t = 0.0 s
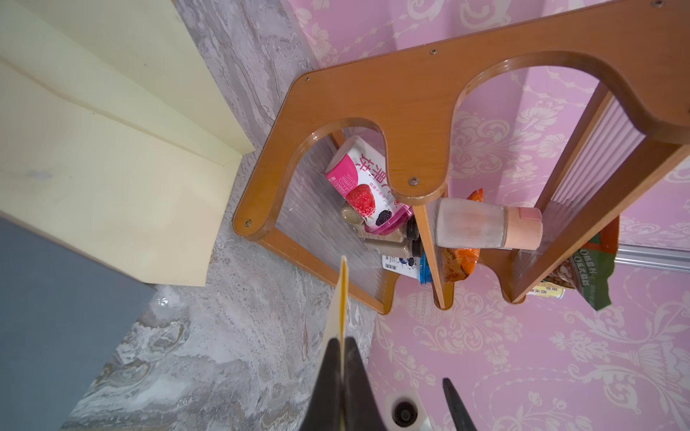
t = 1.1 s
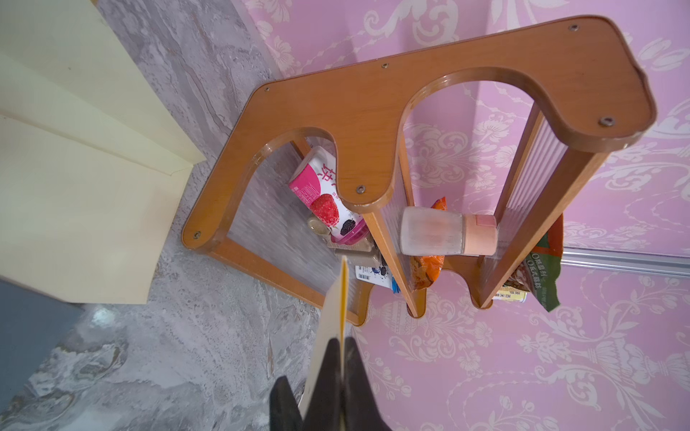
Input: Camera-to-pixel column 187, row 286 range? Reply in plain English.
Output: That's 21.4 centimeters.
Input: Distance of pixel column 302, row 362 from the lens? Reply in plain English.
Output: I'd estimate 40.0 centimeters.
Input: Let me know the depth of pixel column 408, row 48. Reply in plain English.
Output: I'd say 28.6 centimeters.
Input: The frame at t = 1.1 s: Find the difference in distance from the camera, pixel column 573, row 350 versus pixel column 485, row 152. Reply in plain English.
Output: Something like 12.3 centimeters.
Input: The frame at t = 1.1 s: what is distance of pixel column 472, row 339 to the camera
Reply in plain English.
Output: Approximately 58.0 centimeters.
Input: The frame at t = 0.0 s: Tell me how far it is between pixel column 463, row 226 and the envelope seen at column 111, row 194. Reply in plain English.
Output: 33.7 centimeters or so.
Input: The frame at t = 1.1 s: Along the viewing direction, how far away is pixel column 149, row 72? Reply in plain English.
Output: 18.3 centimeters from the camera.
